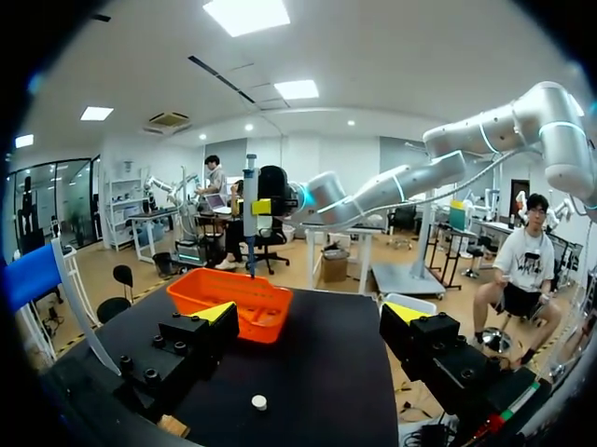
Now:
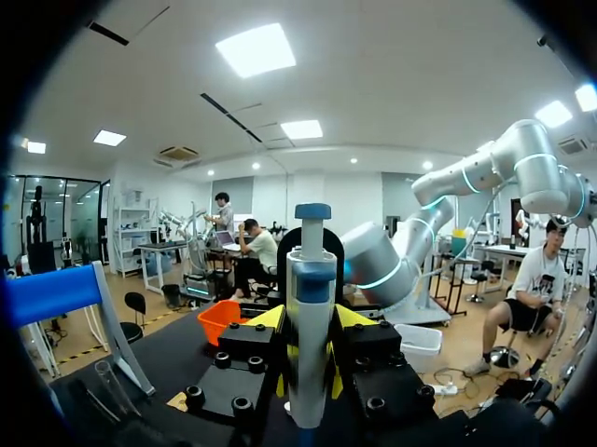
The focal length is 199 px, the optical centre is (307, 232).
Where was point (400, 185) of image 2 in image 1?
[399, 151]
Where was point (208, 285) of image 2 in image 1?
[199, 250]
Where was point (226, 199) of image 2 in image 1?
[216, 162]
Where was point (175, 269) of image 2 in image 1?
[168, 236]
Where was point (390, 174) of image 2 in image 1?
[388, 139]
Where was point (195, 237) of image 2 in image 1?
[185, 203]
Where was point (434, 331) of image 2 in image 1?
[428, 304]
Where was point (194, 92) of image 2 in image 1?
[181, 57]
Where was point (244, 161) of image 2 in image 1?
[237, 123]
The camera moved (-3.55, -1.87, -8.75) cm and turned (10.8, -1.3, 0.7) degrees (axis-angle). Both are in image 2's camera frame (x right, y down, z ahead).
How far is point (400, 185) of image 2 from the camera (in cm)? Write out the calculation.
Match in image 1: (399, 151)
Lens distortion: too large to triangulate
Depth ≈ 494.5 cm
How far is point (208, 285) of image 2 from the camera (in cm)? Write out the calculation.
Match in image 1: (199, 250)
Lens distortion: too large to triangulate
Depth ≈ 231.3 cm
